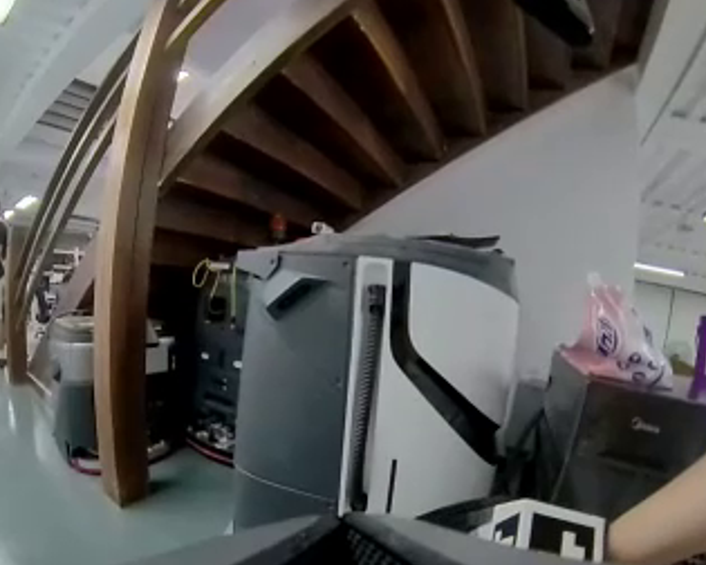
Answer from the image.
The z-distance from the camera to pixel (171, 184) is one hundred twenty-one centimetres.
Between pixel (624, 411) and pixel (108, 90), the lens is nearest to pixel (624, 411).
From the viewpoint of this photo, pixel (263, 391) is seventy-six centimetres away.
The depth offset of pixel (54, 431) relative to pixel (344, 326) is fifty-three centimetres.
